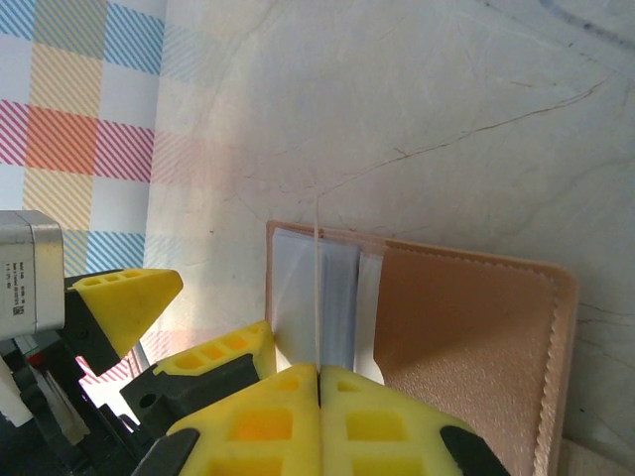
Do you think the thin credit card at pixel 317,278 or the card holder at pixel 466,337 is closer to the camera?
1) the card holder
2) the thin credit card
1) the card holder

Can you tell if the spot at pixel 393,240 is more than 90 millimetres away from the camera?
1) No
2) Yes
2) Yes

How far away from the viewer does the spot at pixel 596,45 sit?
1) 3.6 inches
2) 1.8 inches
1) 3.6 inches

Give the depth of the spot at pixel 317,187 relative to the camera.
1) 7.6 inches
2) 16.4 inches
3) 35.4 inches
1) 7.6 inches

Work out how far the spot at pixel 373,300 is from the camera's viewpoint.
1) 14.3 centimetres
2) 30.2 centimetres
1) 14.3 centimetres

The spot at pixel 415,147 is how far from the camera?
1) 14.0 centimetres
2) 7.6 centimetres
1) 14.0 centimetres

